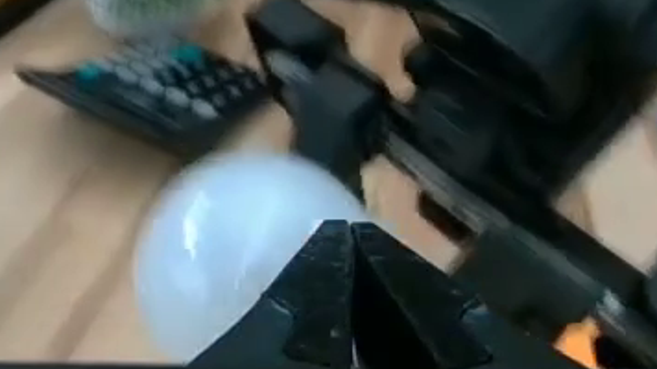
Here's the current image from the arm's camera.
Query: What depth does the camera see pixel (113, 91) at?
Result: About 35.5 centimeters
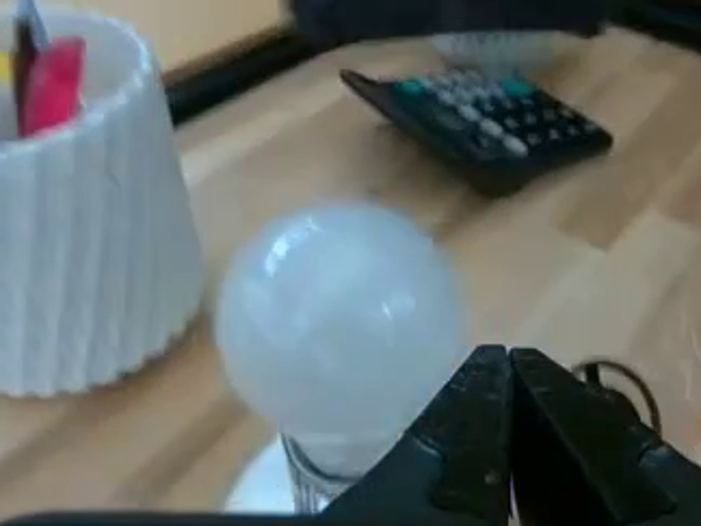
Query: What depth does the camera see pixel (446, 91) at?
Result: About 44.3 centimeters
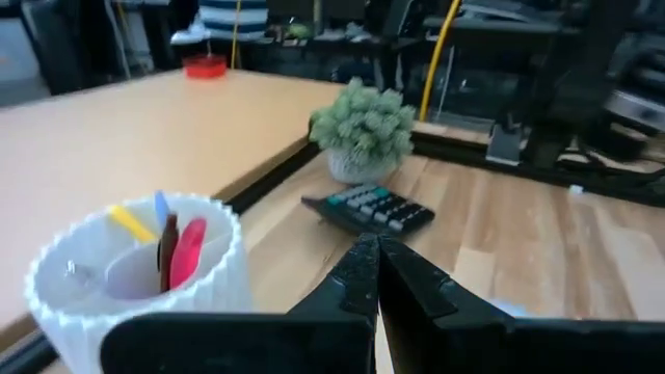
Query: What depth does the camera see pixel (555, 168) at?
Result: About 54.7 centimeters
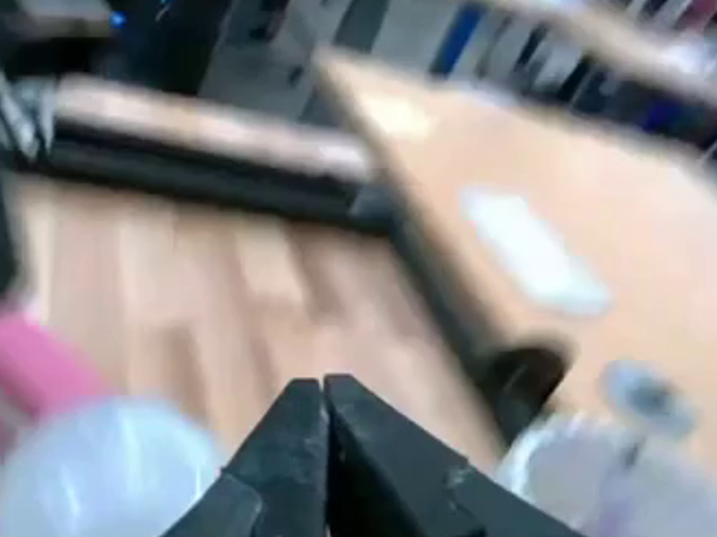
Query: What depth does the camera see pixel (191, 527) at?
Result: About 6.1 centimeters
